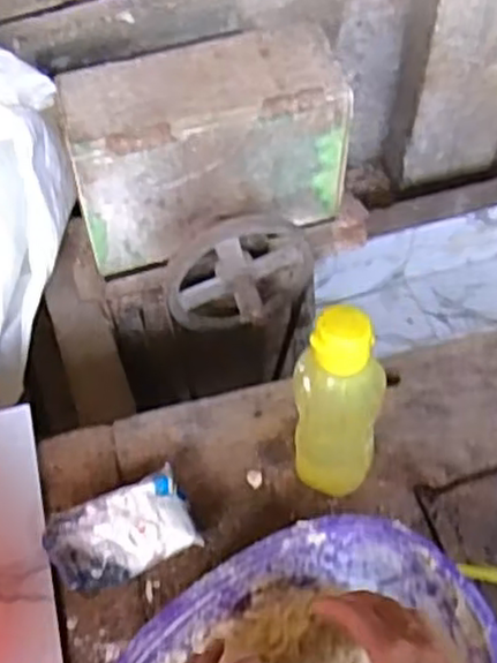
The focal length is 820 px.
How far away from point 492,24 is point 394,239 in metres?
0.496

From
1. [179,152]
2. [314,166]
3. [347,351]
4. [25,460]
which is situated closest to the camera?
[347,351]

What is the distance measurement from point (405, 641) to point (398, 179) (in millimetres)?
1812

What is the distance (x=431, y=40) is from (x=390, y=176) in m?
0.425

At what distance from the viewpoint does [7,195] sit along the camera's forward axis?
1178 mm

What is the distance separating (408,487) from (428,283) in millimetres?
1271

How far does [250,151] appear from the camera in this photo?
1.059m

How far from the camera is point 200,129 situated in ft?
3.257

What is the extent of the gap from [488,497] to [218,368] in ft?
1.748

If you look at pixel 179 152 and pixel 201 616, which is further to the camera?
pixel 179 152

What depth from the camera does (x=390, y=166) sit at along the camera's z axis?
219.9 cm

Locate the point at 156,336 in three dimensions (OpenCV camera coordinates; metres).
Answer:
(-0.135, 0.007, 1.197)

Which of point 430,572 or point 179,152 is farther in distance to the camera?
point 179,152

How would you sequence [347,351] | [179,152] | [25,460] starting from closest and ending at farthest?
[347,351] → [25,460] → [179,152]

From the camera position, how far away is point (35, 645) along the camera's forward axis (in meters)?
0.663

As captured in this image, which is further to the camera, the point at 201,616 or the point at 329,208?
the point at 329,208

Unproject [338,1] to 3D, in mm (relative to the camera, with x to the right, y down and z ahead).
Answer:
(196, -727, 1874)

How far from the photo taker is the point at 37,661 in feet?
2.146

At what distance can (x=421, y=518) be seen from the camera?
0.743 meters

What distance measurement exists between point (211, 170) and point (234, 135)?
0.190 feet

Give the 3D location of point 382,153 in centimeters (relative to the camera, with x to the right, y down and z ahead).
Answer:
(34.6, -46.0, 219.3)

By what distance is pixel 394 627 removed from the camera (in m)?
0.528

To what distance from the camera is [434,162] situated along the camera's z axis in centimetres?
208.4
